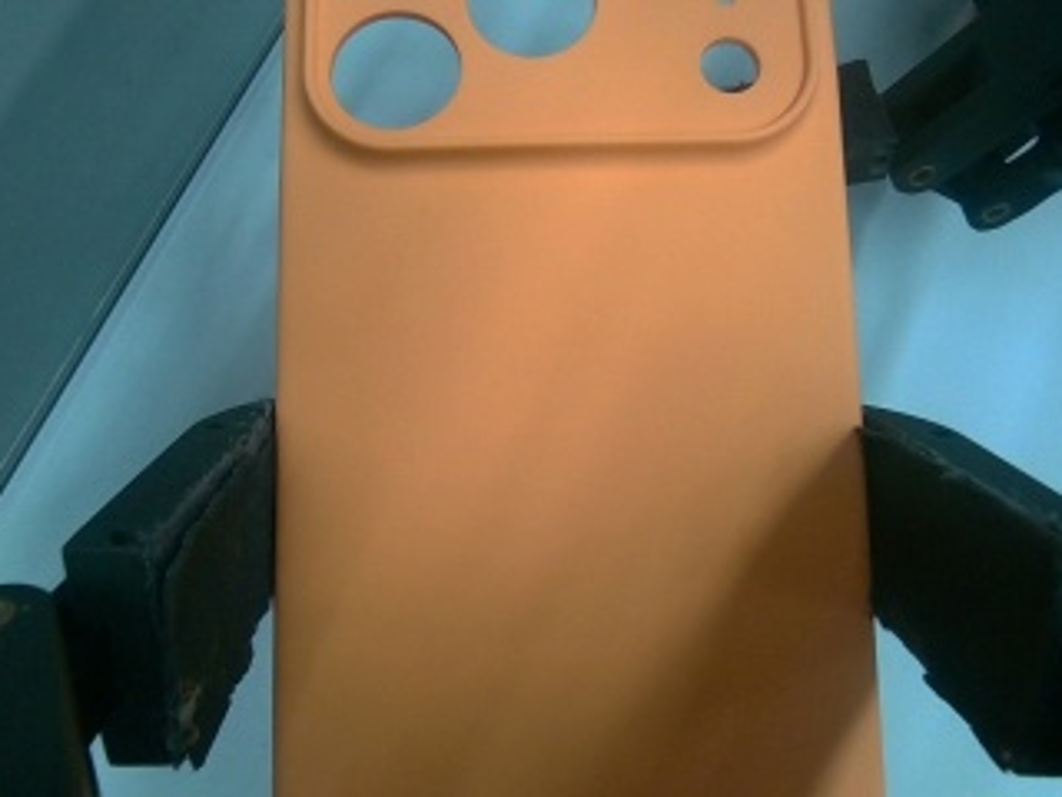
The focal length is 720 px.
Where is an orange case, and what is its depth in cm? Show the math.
Position in the image: (575, 622)
Edges: (280, 398), (857, 398)
Size in pixels = 857 - 280 = 577 px
Real size ≈ 6.7 cm
Distance = focal length * real size / size in pixels = 720 * 6.7 / 577 = 8.4 cm
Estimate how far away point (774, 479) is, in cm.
8.3
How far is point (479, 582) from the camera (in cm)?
8.3
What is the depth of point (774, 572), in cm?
8.2
